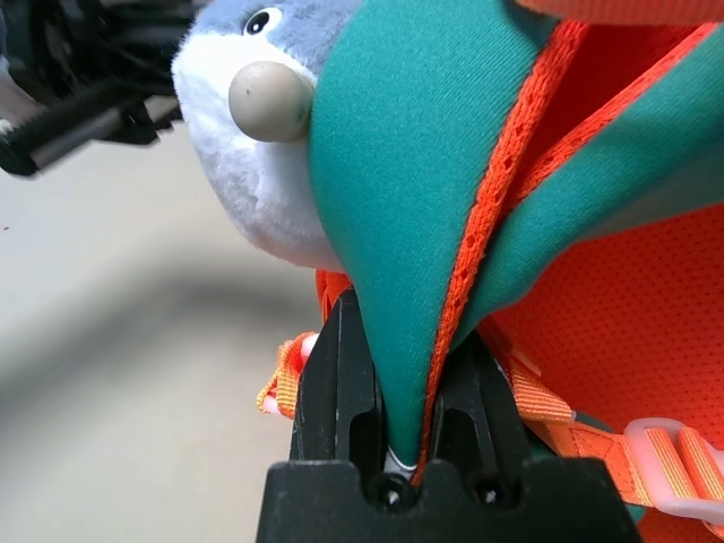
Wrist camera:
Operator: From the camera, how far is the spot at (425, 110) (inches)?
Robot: 2.7 inches
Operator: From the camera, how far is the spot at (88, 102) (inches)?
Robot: 6.9 inches
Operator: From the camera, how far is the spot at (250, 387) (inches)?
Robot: 11.2 inches
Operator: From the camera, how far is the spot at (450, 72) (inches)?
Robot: 2.7 inches
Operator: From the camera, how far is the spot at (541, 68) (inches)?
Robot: 2.5 inches
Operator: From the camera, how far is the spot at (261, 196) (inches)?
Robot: 4.3 inches
